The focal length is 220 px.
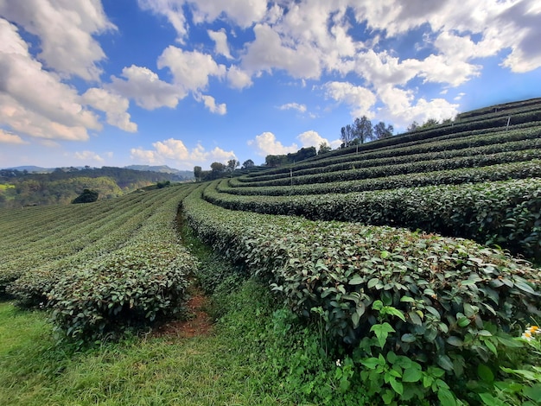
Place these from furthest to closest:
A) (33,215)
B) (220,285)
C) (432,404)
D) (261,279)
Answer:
(33,215) → (220,285) → (261,279) → (432,404)

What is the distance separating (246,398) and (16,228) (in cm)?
3650

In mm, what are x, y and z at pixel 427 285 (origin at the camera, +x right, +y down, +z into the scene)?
(1441, 758, 2037)

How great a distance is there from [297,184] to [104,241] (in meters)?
14.6

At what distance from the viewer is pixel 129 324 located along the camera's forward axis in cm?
354

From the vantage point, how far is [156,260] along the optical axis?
474cm

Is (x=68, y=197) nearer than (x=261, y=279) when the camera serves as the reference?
No

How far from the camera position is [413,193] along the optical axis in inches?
225

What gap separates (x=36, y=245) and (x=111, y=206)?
19.5 m

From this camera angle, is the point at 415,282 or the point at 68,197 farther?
the point at 68,197

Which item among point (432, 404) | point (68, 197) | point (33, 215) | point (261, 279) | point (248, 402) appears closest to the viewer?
point (432, 404)

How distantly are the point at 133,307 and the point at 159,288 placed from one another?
1.40 ft

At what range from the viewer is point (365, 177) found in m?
15.7

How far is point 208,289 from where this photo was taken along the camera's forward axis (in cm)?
573

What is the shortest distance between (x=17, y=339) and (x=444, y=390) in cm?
628

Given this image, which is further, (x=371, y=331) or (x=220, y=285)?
(x=220, y=285)

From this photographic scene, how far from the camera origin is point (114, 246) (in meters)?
9.07

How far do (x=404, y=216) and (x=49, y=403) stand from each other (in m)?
6.91

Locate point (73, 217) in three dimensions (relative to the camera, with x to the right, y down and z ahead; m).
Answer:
(-24.24, 1.75, 27.22)

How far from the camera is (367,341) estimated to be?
6.70ft

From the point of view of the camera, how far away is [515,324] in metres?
2.13

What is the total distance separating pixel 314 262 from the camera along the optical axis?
9.37 ft

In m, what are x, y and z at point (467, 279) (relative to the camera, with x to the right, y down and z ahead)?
(1.79, 0.69, 2.01)
